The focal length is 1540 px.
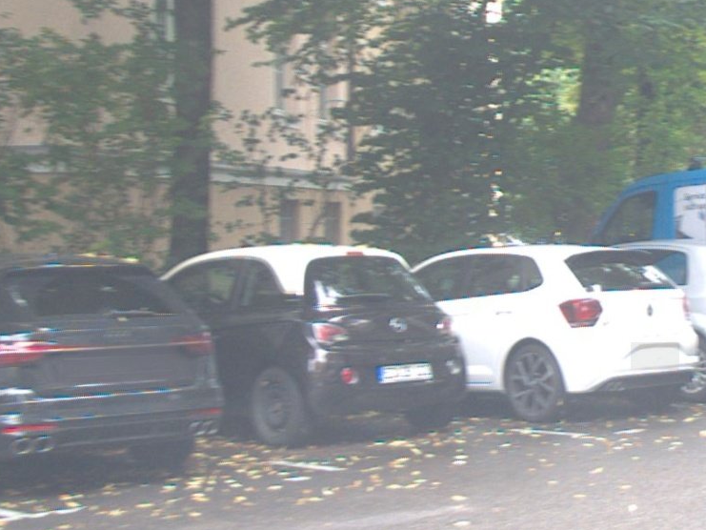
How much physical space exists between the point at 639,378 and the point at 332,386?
2.88 meters

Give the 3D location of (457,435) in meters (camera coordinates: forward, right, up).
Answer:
(12.16, 0.83, -1.27)

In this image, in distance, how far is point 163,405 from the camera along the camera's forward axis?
31.6 feet

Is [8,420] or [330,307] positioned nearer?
[8,420]

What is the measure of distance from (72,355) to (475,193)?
937 centimetres

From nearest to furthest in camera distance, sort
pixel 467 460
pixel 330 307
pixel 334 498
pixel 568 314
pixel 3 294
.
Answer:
pixel 334 498, pixel 3 294, pixel 467 460, pixel 330 307, pixel 568 314

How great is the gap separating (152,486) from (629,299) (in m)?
4.64

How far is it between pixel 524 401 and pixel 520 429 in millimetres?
823

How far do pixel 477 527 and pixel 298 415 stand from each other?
370 centimetres

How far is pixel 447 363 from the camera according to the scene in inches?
465

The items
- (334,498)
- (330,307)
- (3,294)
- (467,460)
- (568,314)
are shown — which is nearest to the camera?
(334,498)

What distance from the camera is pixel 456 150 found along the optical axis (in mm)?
17679

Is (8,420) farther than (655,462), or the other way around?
(655,462)

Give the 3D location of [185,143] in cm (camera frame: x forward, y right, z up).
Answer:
(1519, -160, 112)

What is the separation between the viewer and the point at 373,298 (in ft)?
38.3

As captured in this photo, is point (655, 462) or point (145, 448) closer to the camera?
point (655, 462)

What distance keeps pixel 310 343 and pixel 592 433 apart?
2407 mm

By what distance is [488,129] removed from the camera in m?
17.6

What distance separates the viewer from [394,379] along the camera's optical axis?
11.6 m

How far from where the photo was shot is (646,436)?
1152 cm

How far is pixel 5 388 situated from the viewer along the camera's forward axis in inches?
368

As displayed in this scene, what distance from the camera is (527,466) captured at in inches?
392

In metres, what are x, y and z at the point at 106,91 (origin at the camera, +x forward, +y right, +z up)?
(14.72, -2.26, 1.55)
